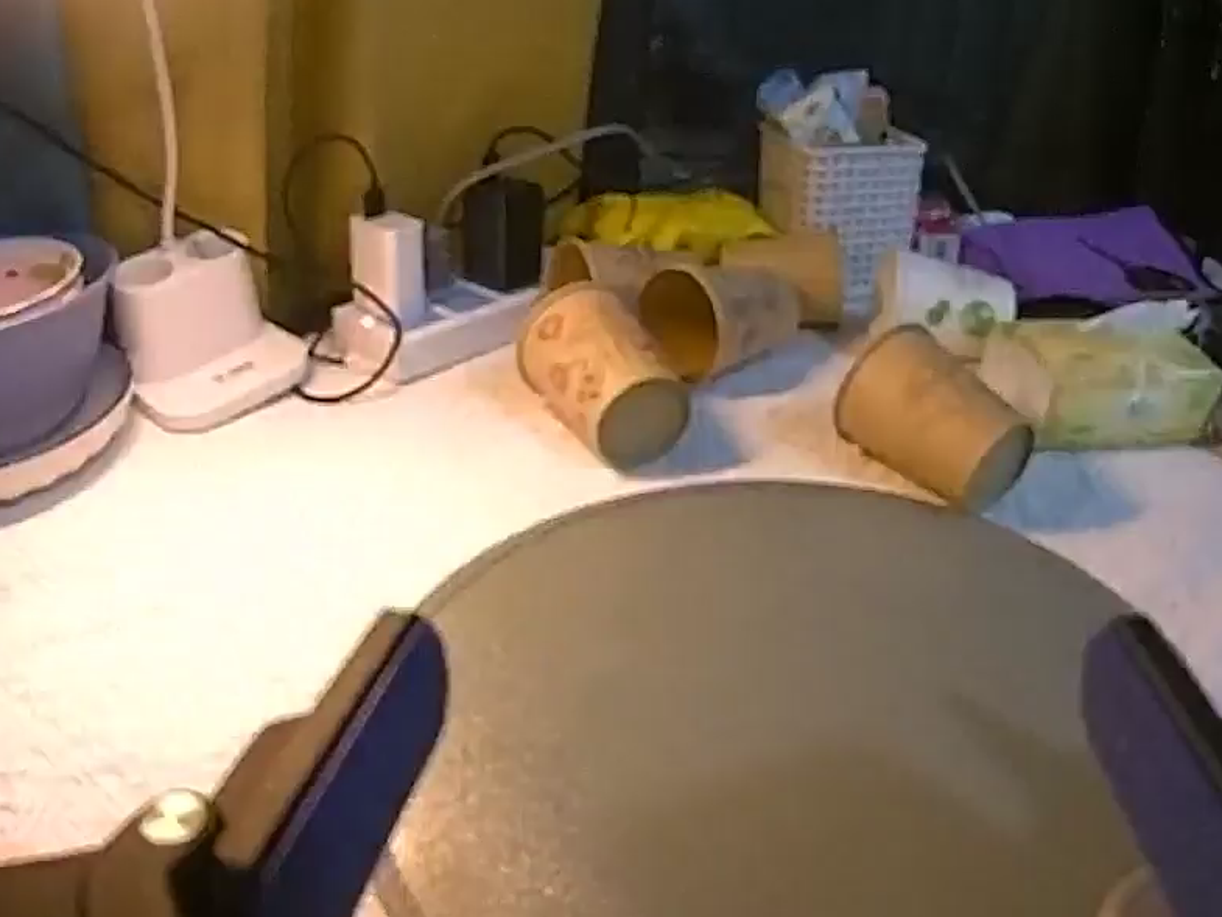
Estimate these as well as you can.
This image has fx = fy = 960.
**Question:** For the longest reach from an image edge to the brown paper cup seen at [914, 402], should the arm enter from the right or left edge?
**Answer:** left

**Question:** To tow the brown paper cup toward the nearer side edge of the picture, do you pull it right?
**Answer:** yes

